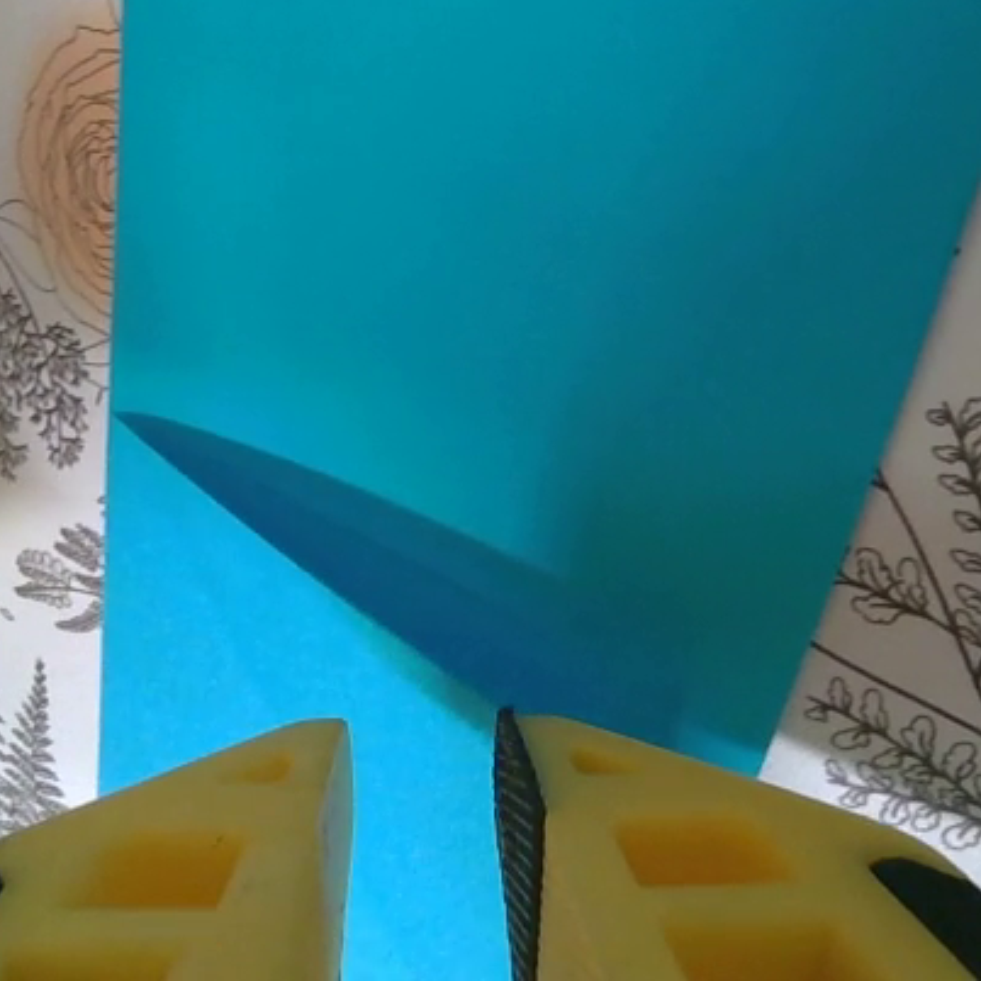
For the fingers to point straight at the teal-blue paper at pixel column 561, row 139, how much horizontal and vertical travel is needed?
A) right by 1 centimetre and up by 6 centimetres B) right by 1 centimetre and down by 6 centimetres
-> A
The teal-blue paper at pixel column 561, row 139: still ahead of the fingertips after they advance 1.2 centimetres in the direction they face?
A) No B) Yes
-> B
